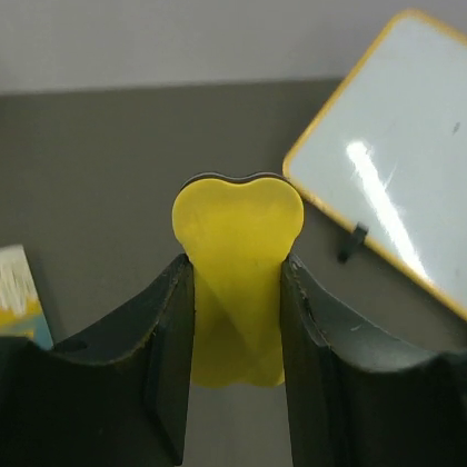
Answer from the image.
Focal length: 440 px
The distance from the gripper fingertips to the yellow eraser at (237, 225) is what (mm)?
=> approximately 23 mm
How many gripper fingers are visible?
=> Two
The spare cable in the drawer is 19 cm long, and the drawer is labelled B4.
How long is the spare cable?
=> The spare cable is 19 cm long.
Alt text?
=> A gripper holds a yellow object with rounded, lobed ends above a dark grey surface, near a white board.
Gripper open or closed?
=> Closed on an object
